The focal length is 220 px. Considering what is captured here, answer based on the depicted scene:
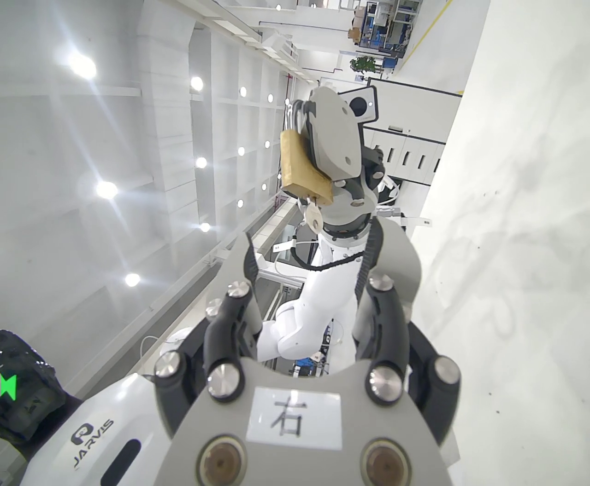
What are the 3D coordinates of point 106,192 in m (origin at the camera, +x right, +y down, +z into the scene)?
(-2.818, -0.624, 3.200)

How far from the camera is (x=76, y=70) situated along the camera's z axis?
2535 millimetres

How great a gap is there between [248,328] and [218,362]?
0.024m

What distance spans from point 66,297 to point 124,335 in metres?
1.224

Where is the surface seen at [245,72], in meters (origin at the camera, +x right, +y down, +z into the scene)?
(-1.067, -3.620, 4.811)

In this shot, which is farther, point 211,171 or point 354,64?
point 354,64

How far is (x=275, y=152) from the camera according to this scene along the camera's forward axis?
21.497 feet

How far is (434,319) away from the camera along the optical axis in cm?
36.8

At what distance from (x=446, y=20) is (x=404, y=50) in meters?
2.214

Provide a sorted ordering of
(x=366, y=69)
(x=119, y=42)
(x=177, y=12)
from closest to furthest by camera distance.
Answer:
1. (x=119, y=42)
2. (x=177, y=12)
3. (x=366, y=69)

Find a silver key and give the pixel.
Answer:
(315, 220)

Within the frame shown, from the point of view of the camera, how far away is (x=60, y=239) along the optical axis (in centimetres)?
283.2

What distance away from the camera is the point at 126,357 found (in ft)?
12.106

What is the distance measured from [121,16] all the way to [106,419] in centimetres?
470.1

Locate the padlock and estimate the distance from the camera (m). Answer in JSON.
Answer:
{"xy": [302, 169], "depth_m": 0.123}

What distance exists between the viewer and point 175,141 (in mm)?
3867

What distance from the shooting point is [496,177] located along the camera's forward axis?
278 millimetres

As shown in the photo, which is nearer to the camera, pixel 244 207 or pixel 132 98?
pixel 132 98

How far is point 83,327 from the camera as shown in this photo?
3285mm
